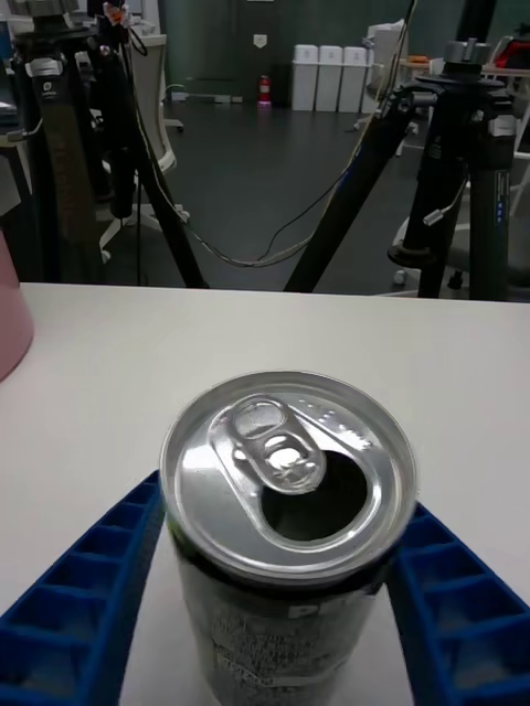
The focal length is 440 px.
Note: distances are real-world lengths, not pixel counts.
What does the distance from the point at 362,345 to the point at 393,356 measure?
22 millimetres

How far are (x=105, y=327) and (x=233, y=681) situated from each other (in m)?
0.24

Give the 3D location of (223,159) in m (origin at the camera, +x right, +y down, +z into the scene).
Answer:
(-0.325, -1.688, 3.690)

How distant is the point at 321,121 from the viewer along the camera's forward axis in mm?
5124

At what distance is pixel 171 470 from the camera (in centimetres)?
9.1

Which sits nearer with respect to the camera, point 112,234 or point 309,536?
point 309,536

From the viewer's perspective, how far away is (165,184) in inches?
29.87

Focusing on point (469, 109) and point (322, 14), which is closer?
point (469, 109)

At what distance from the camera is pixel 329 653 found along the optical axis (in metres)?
0.10

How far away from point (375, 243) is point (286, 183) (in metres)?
1.09

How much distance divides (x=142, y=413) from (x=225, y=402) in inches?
5.73

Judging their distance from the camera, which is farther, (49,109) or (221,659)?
(49,109)

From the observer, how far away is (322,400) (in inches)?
4.17

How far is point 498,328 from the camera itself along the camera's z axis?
31.3 centimetres

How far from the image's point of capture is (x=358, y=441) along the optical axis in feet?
0.32

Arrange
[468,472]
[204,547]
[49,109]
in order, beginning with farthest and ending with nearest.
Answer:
[49,109]
[468,472]
[204,547]

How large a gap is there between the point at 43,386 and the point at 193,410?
0.19 meters

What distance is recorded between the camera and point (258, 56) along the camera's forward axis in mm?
5598

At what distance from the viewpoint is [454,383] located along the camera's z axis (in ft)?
0.86

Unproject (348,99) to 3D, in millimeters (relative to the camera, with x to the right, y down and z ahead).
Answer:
(1138, -3367, 5620)

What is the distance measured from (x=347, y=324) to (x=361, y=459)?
22.5cm

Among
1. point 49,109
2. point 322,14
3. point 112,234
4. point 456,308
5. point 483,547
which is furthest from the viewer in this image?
point 322,14

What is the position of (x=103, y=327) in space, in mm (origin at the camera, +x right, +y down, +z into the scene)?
(-110, -20, 300)
